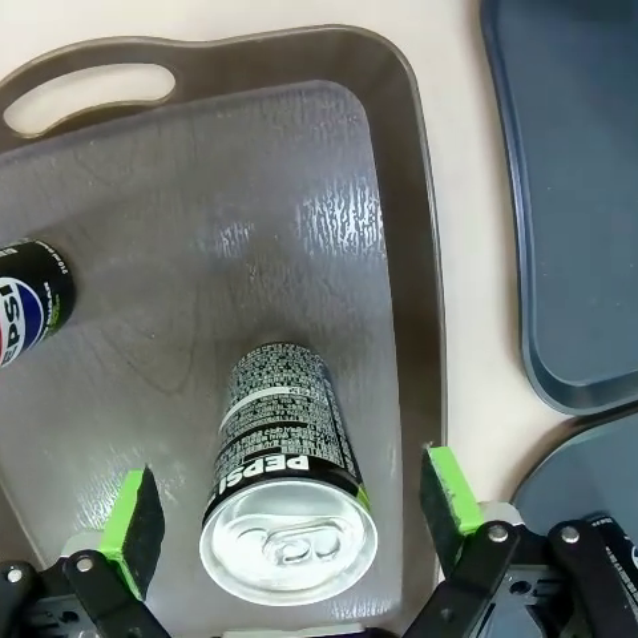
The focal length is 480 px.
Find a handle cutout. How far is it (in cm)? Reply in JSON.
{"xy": [77, 92], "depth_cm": 19.5}
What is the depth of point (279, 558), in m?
0.13
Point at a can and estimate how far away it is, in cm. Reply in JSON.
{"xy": [290, 531], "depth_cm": 12.9}
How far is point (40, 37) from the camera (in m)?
0.18
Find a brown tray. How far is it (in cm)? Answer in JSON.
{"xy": [233, 213], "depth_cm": 21.4}
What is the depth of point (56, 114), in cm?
19.9
